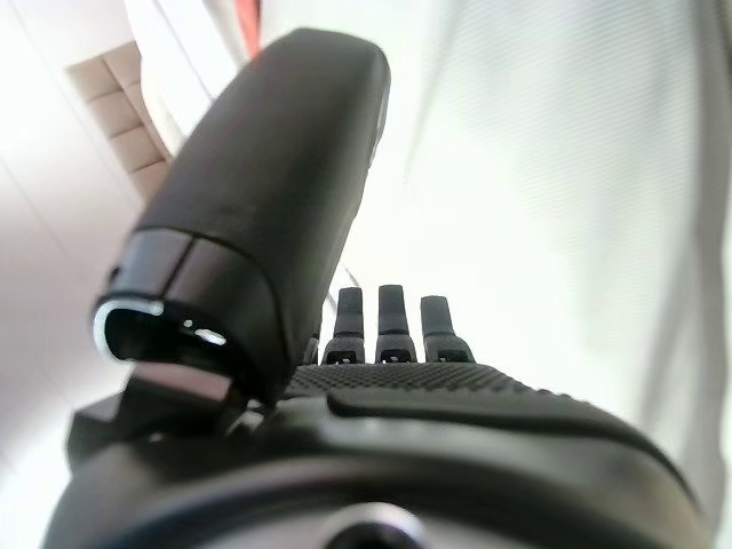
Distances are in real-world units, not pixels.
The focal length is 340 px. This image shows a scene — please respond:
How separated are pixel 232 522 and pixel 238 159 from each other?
5.2 cm

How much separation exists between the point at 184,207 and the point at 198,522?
43 millimetres

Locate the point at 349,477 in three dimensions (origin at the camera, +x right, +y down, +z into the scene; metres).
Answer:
(0.002, 0.027, 0.047)

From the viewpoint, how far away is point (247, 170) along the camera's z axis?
5.7 centimetres

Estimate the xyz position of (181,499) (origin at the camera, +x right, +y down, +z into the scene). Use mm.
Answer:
(-20, 28, 44)

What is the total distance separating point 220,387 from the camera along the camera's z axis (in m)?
0.049

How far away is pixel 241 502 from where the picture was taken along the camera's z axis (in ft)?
0.145

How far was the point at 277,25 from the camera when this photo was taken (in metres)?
0.424

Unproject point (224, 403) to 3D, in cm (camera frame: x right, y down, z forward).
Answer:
(-1.6, 1.8, 4.9)

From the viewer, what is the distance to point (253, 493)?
45 mm

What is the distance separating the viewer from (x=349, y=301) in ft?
0.526

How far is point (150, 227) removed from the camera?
5.3 cm

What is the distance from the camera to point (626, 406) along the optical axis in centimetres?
34.4

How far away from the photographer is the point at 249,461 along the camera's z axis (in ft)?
0.155
